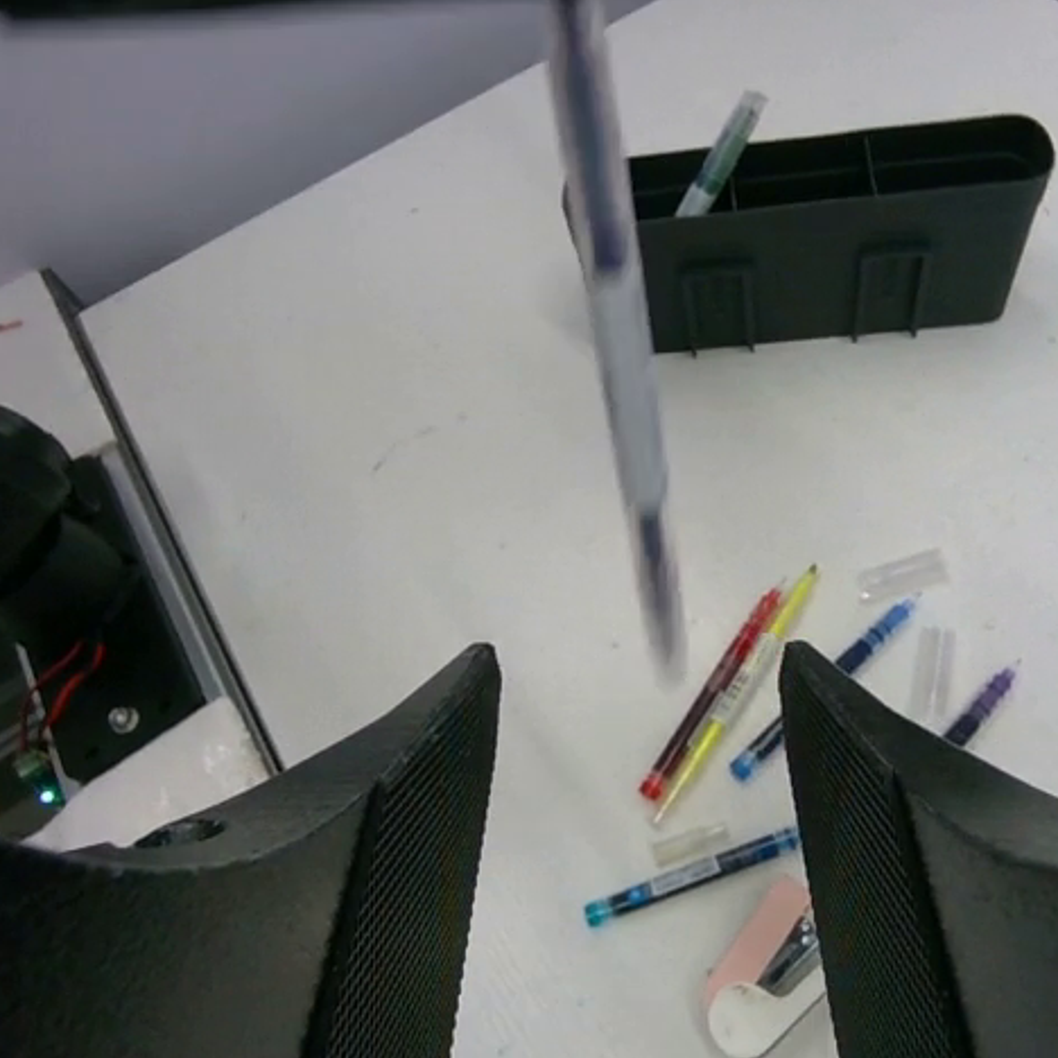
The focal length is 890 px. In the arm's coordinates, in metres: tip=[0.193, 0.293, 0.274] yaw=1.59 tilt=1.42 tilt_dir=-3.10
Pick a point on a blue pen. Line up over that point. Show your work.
Blue pen: at (744, 767)
Where the gripper would land: (734, 899)
Error right in the image ≈ 0.008 m
Error up in the image ≈ 0.054 m
Image right, in the arm's axes = (cos(yaw), sin(yaw)) = (cos(1.59), sin(1.59)) = (-0.019, 1.000)
Image up, in the arm's axes = (-sin(yaw), cos(yaw)) = (-1.000, -0.019)
Move = error right × image right + error up × image up = 0.008 × (-0.019, 1.000) + 0.054 × (-1.000, -0.019) = (-0.054, 0.007) m
Goal = tip + move = (0.193, 0.293) + (-0.054, 0.007) = (0.139, 0.300) m
Length of the move = √((-0.054)² + 0.007²) = 0.054 m
Already lined up (within 0.02 m)? 0.054 ≥ 0.02, so no
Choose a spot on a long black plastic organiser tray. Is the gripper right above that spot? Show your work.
Long black plastic organiser tray: at (864, 231)
Where the gripper would land: (734, 899)
Error right in the image ≈ 0.085 m
Error up in the image ≈ 0.296 m
Image right, in the arm's axes = (cos(yaw), sin(yaw)) = (cos(1.59), sin(1.59)) = (-0.019, 1.000)
Image up, in the arm's axes = (-sin(yaw), cos(yaw)) = (-1.000, -0.019)
Move = error right × image right + error up × image up = 0.085 × (-0.019, 1.000) + 0.296 × (-1.000, -0.019) = (-0.298, 0.079) m
Goal = tip + move = (0.193, 0.293) + (-0.298, 0.079) = (-0.105, 0.372) m
Length of the move = √((-0.298)² + 0.079²) = 0.308 m
Lined up (within 0.02 m)? 0.308 ≥ 0.02, so no
